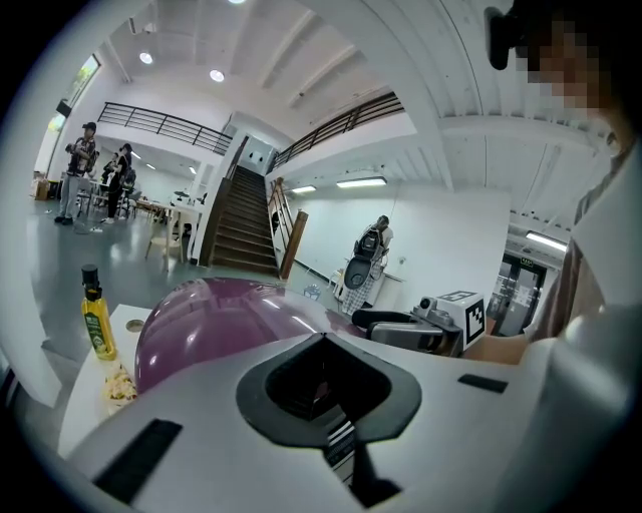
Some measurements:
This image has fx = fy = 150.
What is the distance between the camera and the point at (327, 127)? I need it in meters. Roughly is fine.
Answer: 3.0
What is the distance between the camera and the point at (421, 171)? I need it in meters. Roughly is fine.
Answer: 2.1
What is the distance between the camera and the point at (269, 177)? I need it in meters. Roughly is fine.
Answer: 4.9
What is the distance between the camera and the point at (325, 193)? I need it in meters. Roughly is fine.
Answer: 4.4
What is the distance between the camera and the point at (225, 235)? I need it in meters. Roughly is fine.
Answer: 2.5
What is the distance between the camera and the point at (222, 224)? I need it in meters. Roughly is fine.
Answer: 2.6
Depth to the point at (308, 232), please. I need it in meters. Roughly is fine.
Answer: 4.6
